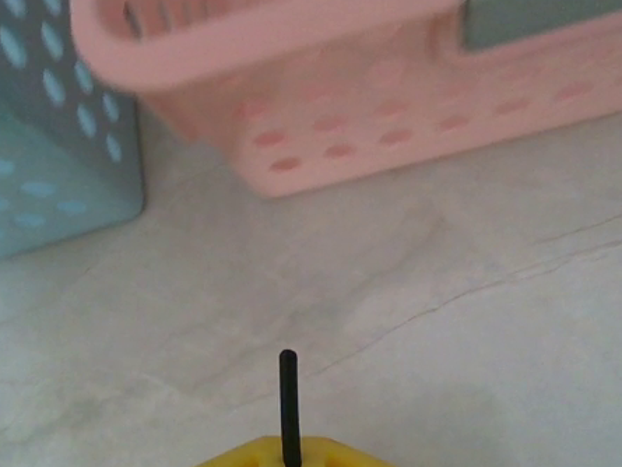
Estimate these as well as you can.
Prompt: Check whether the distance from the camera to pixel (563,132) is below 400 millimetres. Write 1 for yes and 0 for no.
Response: 1

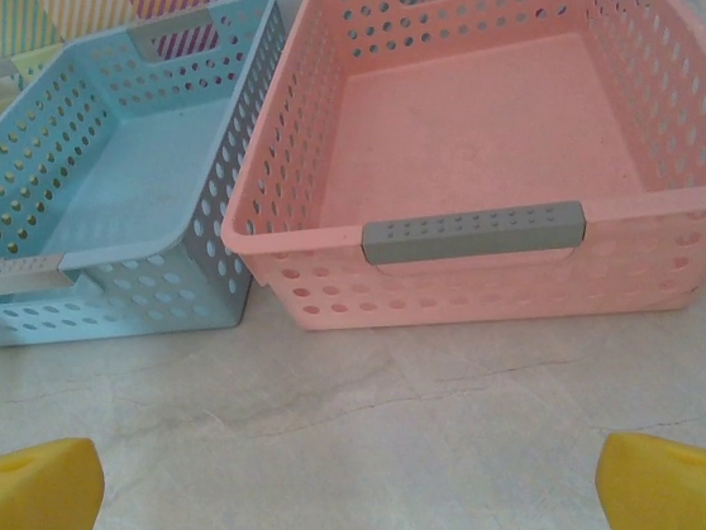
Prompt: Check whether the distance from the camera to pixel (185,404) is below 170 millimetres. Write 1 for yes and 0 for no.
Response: 0

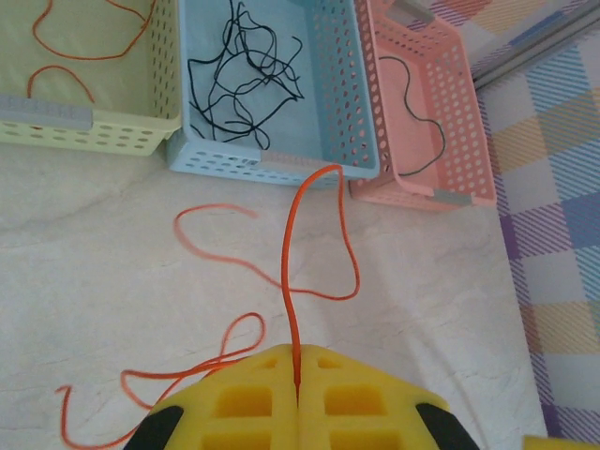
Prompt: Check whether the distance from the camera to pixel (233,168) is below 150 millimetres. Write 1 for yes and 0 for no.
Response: 0

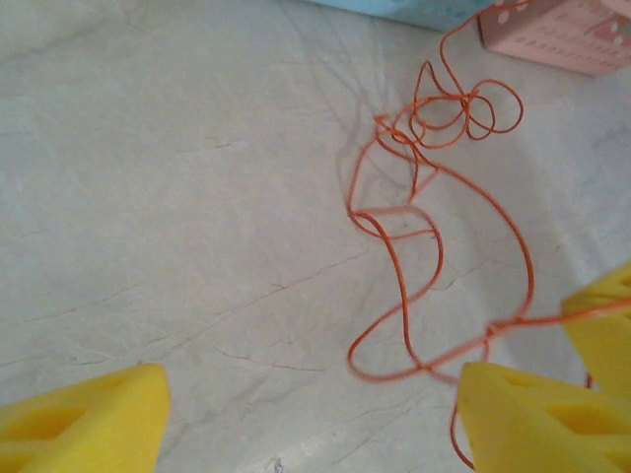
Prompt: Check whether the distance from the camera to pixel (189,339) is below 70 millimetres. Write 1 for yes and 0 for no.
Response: 0

